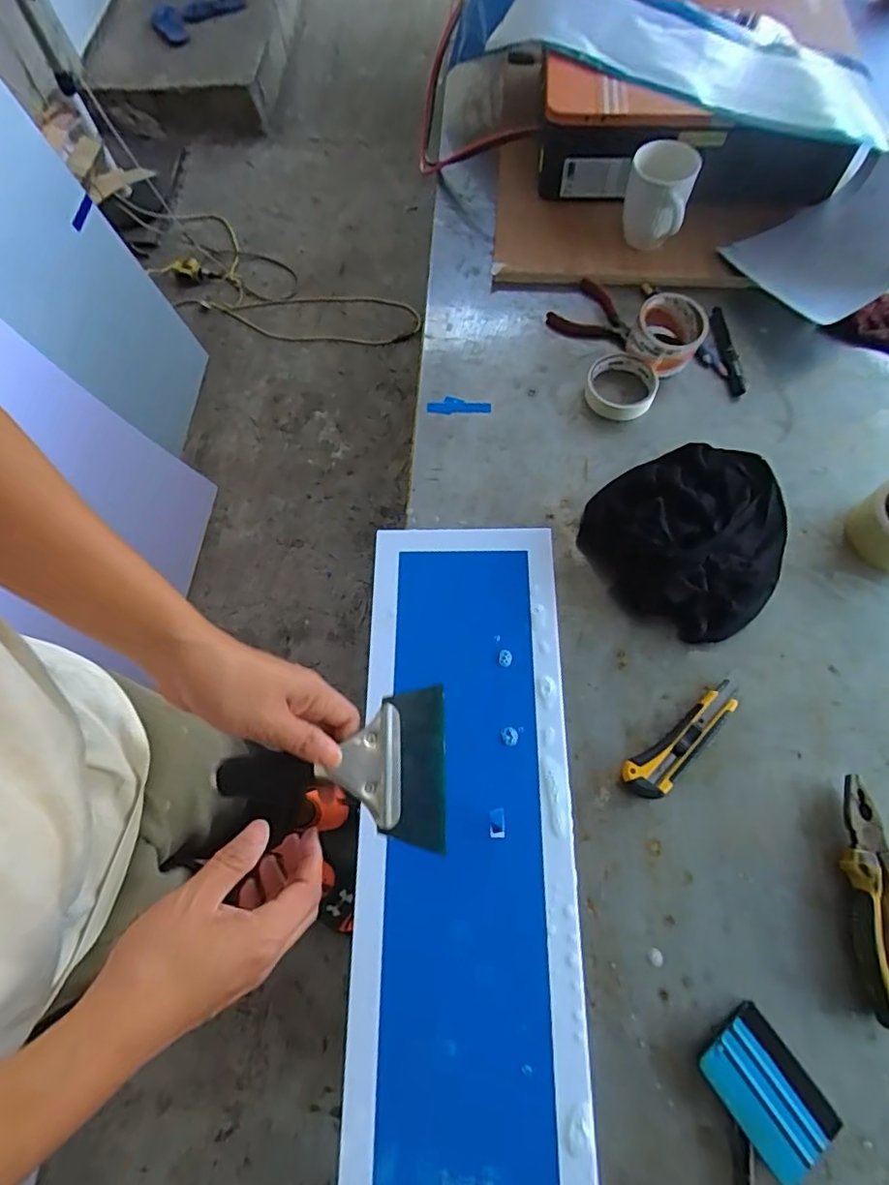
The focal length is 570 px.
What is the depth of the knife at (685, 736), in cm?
55.6
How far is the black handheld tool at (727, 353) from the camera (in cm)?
74.3
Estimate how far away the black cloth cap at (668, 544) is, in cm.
63.0
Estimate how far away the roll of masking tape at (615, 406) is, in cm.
72.1
